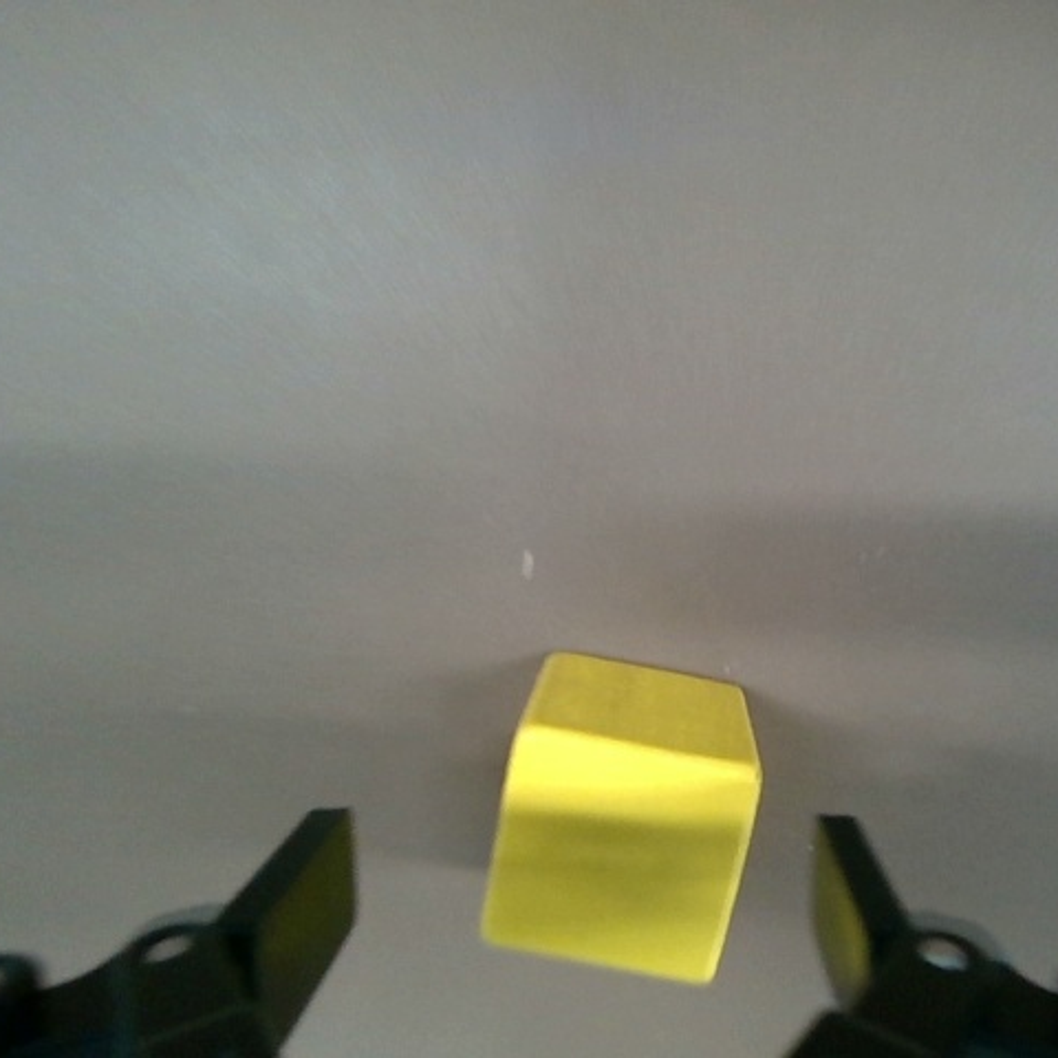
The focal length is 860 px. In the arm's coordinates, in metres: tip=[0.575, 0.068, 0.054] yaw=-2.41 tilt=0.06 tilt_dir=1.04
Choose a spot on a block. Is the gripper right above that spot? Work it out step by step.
Block: pixel (629, 805)
Going straight down, the gripper lands at: (593, 830)
Gap right in the image ≈ 0.008 m
Gap up in the image ≈ 0.005 m
Image right, in the arm's axes = (cos(yaw), sin(yaw)) = (cos(-2.41), sin(-2.41)) = (-0.744, -0.668)
Image up, in the arm's axes = (-sin(yaw), cos(yaw)) = (0.668, -0.744)
Move = gap right · image right + gap up · image up = 0.008 · (-0.744, -0.668) + 0.005 · (0.668, -0.744) = (-0.003, -0.009) m
New position = tip + move = (0.575, 0.068) + (-0.003, -0.009) = (0.572, 0.059) m
Distance to move = √((-0.003)² + (-0.009)²) = 0.009 m
Lined up (within 0.02 m)? 0.009 < 0.02, so yes
